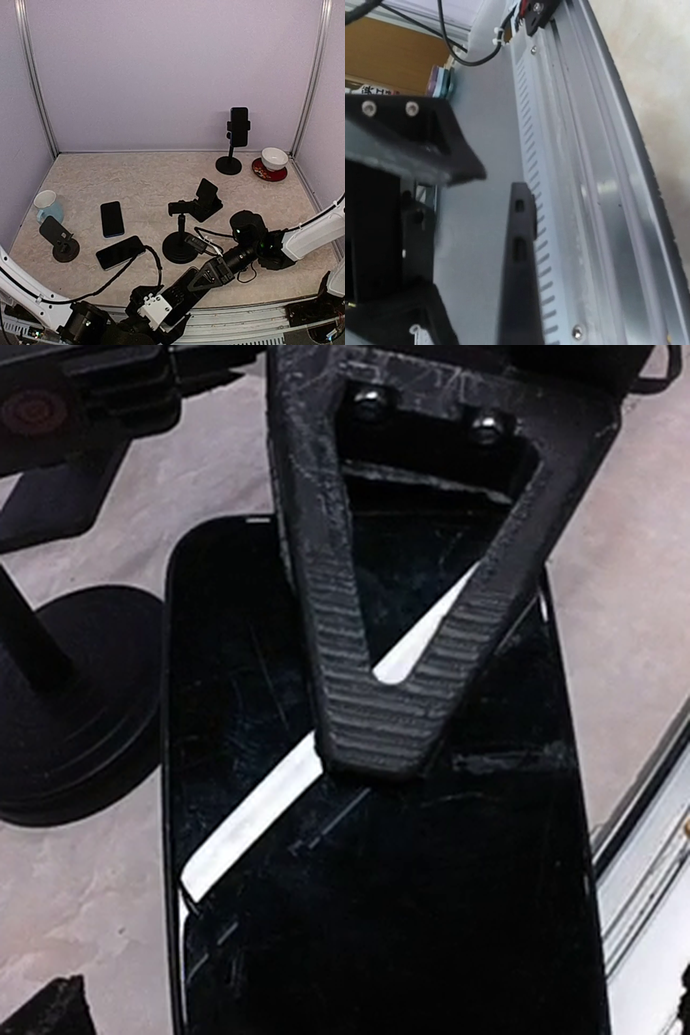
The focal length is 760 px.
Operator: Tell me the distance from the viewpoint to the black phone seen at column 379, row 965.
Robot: 0.108 meters.
